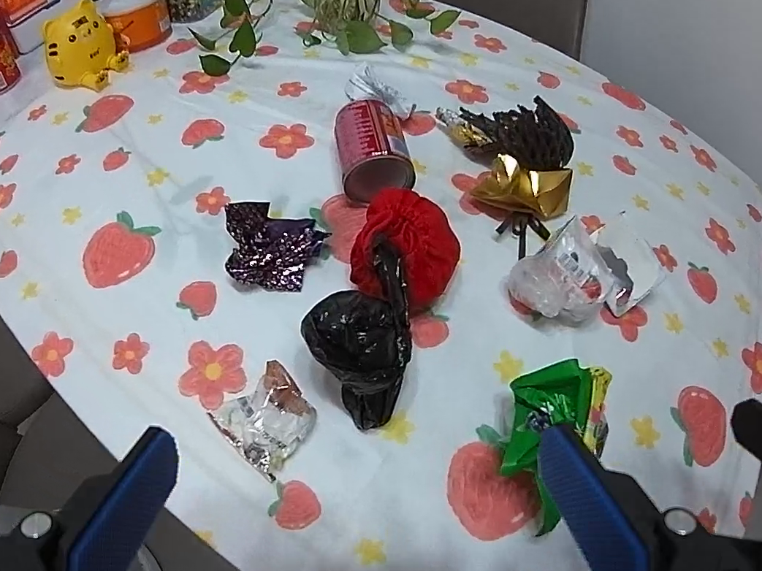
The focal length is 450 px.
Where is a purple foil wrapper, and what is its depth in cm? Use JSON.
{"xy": [271, 256], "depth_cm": 34.6}
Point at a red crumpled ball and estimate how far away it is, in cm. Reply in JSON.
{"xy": [406, 249], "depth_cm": 31.3}
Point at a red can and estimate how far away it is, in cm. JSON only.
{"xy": [373, 147], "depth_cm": 36.1}
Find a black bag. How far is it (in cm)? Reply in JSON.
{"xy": [362, 351], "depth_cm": 26.2}
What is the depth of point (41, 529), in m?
0.06
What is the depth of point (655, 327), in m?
0.36
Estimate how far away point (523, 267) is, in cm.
33.7
